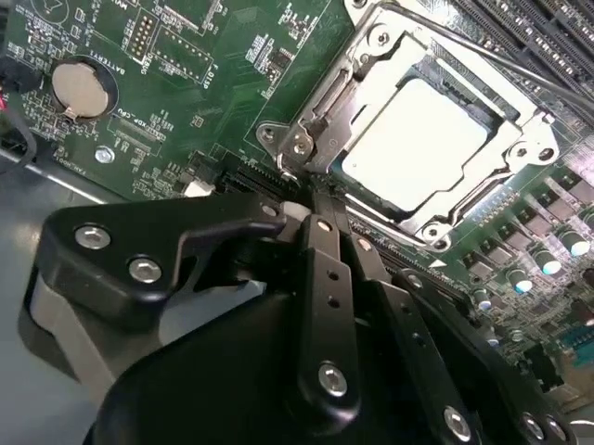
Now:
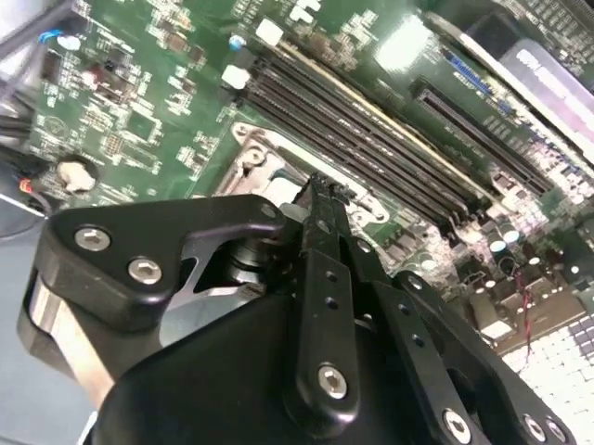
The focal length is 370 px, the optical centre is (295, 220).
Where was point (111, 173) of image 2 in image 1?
[136, 89]
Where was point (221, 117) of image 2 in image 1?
out of view
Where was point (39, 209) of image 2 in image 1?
[22, 150]
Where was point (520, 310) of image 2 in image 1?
out of view
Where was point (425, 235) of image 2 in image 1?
out of view
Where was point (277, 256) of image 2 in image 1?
moved
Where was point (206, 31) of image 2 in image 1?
out of view
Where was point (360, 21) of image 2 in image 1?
out of view
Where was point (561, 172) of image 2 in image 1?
out of view
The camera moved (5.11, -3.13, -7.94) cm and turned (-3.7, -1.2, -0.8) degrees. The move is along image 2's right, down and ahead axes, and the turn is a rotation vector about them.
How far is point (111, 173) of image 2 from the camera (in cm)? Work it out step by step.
In image 1: (136, 89)
Lens distortion: small
Corrected for the turn = (136, 89) rotated by (3.7, 1.2, 0.8) degrees = (143, 61)
Parallax in y = 61 - 173 = -112 px
Pixels from centre = 61 - 220 = -159 px
Depth = (focal length × move down - pixels from centre × move ahead) / parallax = (370 × (-3.13) - (-159) × (-7.94)) / (-112) = (-1158.1 - 1262.46) / (-112) = -2420.56 / (-112) = 21.6 cm
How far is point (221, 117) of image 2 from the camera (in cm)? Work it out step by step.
In image 1: out of view, so can't triangulate
Estimated depth ≈ 18.7 cm
